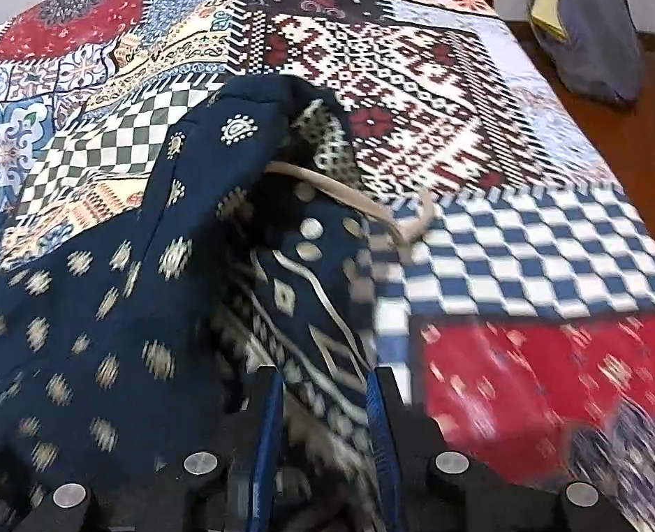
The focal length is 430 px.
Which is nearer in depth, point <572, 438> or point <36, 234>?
point <572, 438>
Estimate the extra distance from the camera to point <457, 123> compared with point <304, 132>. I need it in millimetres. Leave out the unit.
142
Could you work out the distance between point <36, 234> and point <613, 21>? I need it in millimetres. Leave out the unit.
1329
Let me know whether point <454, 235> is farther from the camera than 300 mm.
No
